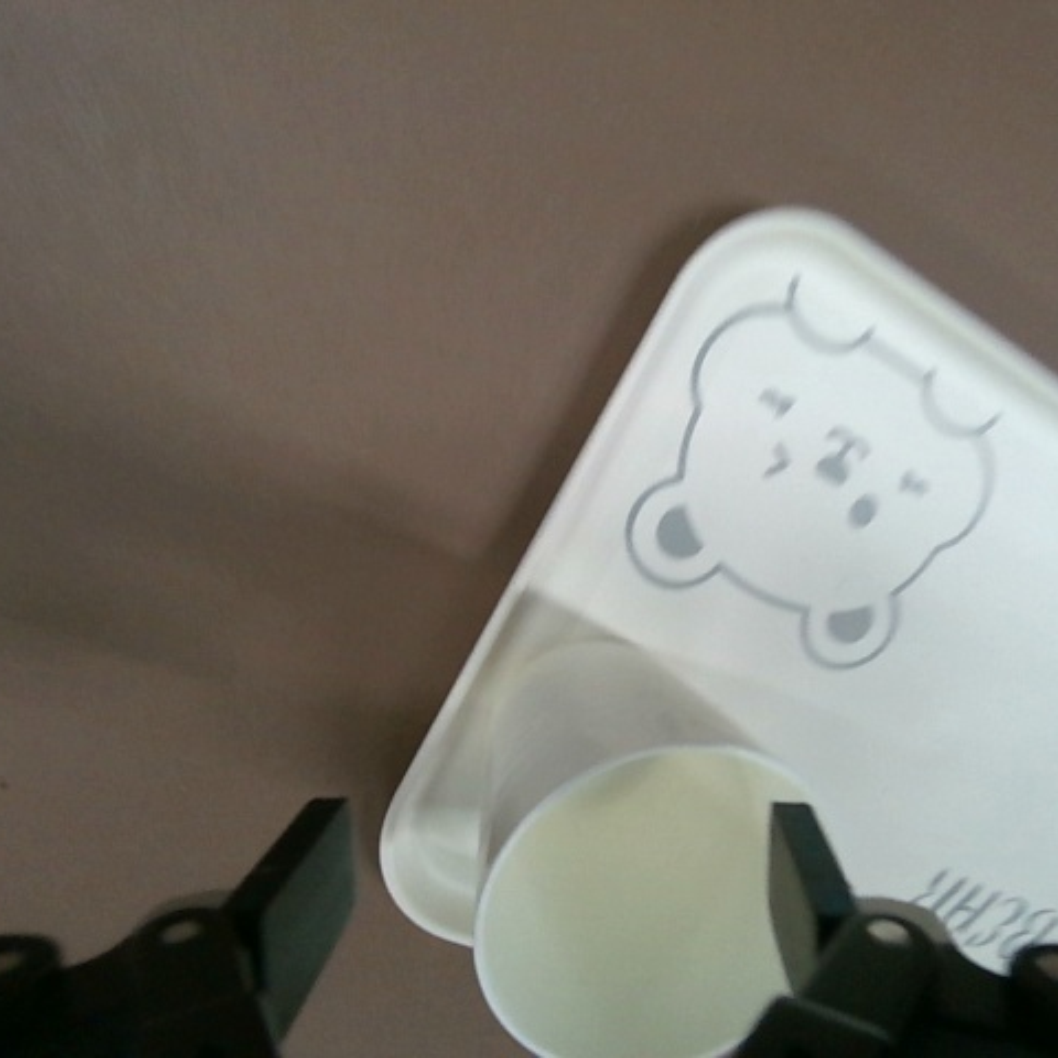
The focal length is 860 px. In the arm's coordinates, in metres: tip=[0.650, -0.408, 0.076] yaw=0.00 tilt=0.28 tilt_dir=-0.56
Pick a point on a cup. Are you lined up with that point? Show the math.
Cup: at (622, 931)
Going straight down, the gripper lands at: (519, 730)
Offset right in the image ≈ 0.018 m
Offset up in the image ≈ -0.037 m
Image right, in the arm's axes = (cos(yaw), sin(yaw)) = (cos(0.00), sin(0.00)) = (1.000, 0.000)
Image up, in the arm's axes = (-sin(yaw), cos(yaw)) = (0.000, 1.000)
Move = offset right * image right + offset up * image up = 0.018 * (1.000, 0.000) + (-0.037) * (0.000, 1.000) = (0.018, -0.037) m
Target = tip + move = (0.650, -0.408) + (0.018, -0.037) = (0.668, -0.445) m
Length of the move = sqrt(0.018^2 + (-0.037)^2) = 0.041 m
Lined up (within 0.02 m)? 0.041 >= 0.02, so no
